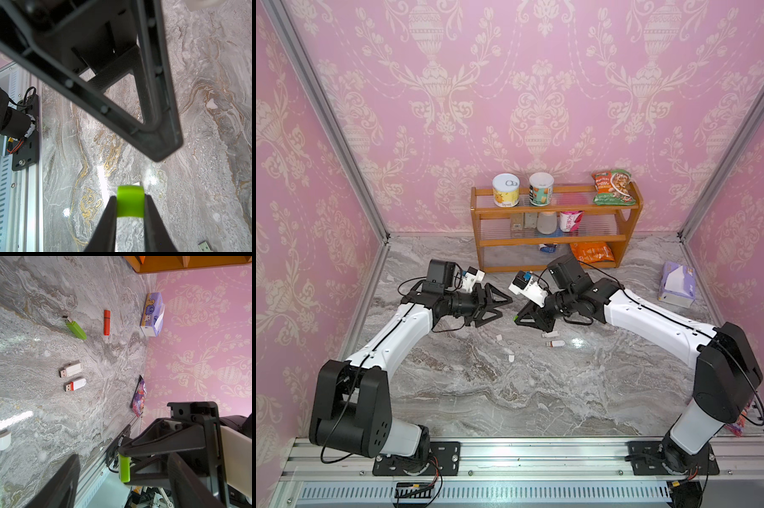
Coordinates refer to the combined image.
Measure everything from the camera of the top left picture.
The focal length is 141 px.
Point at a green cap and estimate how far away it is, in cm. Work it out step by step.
Position in the image: (131, 201)
Endpoints: (116, 200), (144, 201)
Size in pixels = sqrt((144 - 116)^2 + (201 - 200)^2) = 28 px
True size: about 1.7 cm
Distance = focal length * true size / size in pixels = 141 * 1.7 / 28 = 8.6 cm
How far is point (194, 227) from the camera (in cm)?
21.4
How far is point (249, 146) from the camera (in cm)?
23.1
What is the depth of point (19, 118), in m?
0.340
